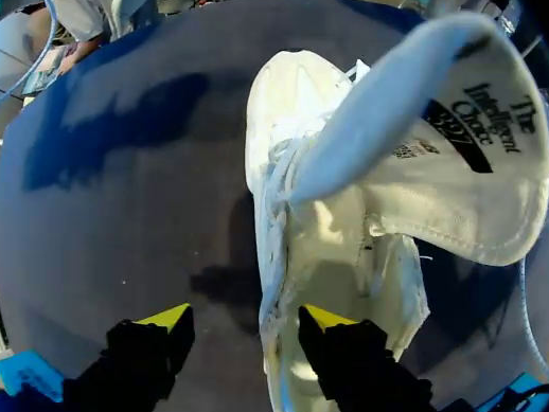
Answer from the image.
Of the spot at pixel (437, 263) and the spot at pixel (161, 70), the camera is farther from the spot at pixel (161, 70).
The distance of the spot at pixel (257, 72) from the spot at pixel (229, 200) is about 13.7 cm.
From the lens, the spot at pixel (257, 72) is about 20.4 cm away.
